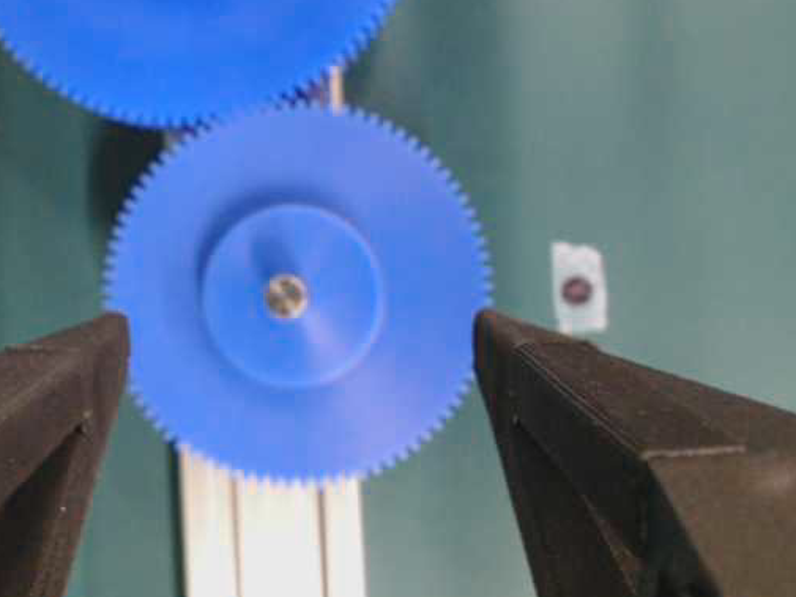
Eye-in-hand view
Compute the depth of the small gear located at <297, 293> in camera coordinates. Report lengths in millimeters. The small gear located at <297, 293> sits about 290 millimeters away.
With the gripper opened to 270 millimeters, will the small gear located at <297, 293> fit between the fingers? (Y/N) Y.
